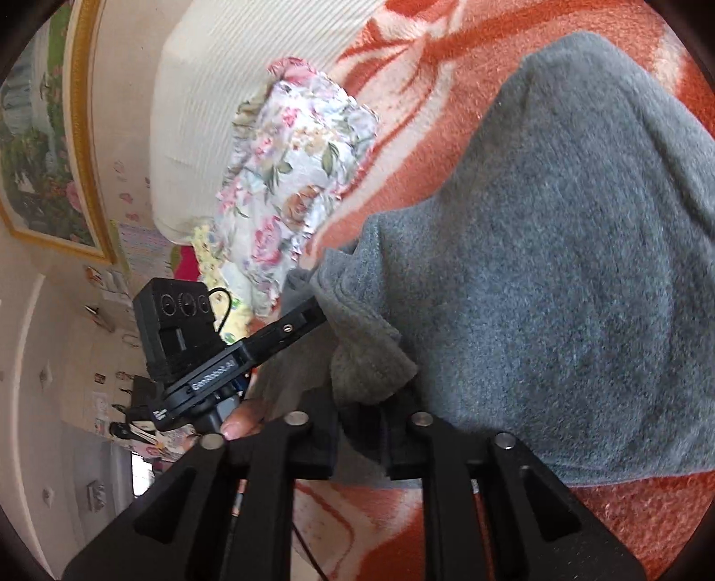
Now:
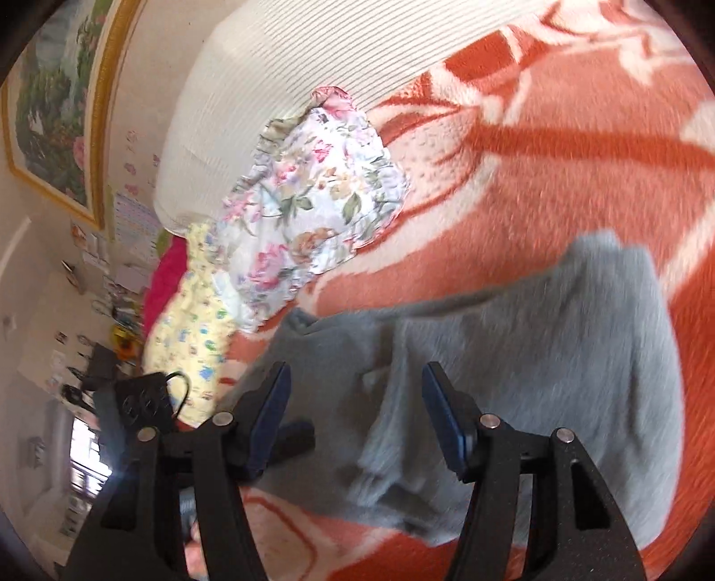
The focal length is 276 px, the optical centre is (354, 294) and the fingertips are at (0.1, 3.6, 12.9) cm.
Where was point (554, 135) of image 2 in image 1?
[496, 21]
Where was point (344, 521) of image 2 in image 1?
[374, 489]
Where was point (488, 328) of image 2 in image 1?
[458, 183]
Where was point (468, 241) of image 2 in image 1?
[441, 142]
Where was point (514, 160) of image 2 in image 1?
[467, 56]
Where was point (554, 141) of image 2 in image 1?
[498, 25]
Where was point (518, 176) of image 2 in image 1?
[474, 67]
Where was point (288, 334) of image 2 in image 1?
[291, 295]
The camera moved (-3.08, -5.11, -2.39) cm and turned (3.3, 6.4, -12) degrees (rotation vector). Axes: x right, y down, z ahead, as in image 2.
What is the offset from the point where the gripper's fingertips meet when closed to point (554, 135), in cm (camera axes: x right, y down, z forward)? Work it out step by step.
Match in image 1: (496, 21)
Lens distortion: too large to triangulate
Depth by eye ≈ 17.0 cm
Right of the camera ≈ 18.3 cm
Down from the camera ≈ -14.6 cm
Offset = (right, down, depth) - fingertips = (18.3, -14.6, 17.0) - (0.1, 3.6, 12.9) = (18.2, -18.2, 4.1) cm
Between the fingers? no
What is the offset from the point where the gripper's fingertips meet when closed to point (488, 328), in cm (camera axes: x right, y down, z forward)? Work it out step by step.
Match in image 1: (458, 183)
Lens distortion: too large to triangulate
Depth by eye ≈ 13.6 cm
Right of the camera ≈ 7.2 cm
Down from the camera ≈ 1.9 cm
Offset = (right, down, depth) - fingertips = (7.2, 1.9, 13.6) - (0.1, 3.6, 12.9) = (7.1, -1.7, 0.7) cm
Between the fingers? no
